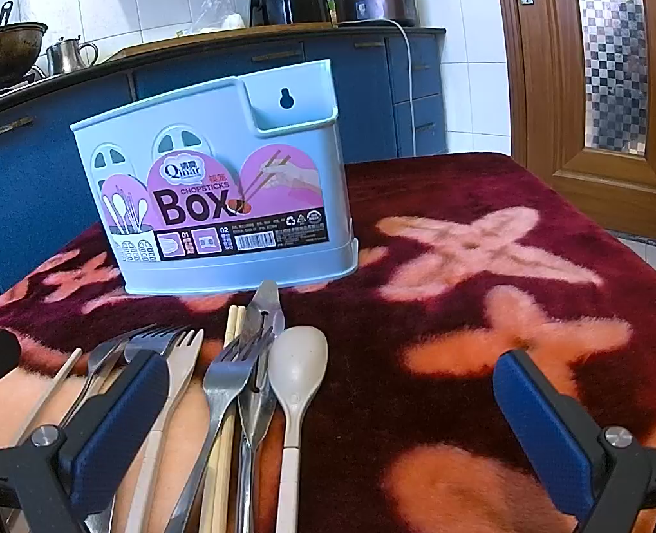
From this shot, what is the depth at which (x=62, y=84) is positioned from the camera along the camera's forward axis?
517 millimetres

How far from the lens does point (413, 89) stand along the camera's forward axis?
130.5 cm

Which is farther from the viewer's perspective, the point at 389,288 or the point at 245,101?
the point at 389,288

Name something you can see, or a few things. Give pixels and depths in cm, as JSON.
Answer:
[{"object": "plush blanket", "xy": [554, 257], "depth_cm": 23.2}]

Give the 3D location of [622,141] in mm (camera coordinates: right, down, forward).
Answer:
(1083, -438, 1095)

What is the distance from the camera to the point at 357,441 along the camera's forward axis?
139 millimetres

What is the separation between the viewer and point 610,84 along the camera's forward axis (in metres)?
1.020

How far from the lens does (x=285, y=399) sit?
0.158m

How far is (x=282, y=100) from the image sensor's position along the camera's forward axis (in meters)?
0.263

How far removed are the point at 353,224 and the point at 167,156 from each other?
0.554ft

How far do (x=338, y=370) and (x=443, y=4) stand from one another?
5.277 ft

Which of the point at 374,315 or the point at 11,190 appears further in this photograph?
the point at 11,190

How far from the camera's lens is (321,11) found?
109.8 centimetres

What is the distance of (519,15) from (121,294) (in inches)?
59.46

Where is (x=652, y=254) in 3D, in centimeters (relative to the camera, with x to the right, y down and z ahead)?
(118.7, -2.0, 108.5)

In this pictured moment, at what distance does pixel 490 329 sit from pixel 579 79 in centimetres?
140.1

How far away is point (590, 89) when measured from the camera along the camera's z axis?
1.080 metres

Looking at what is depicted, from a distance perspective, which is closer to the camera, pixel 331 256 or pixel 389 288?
pixel 389 288
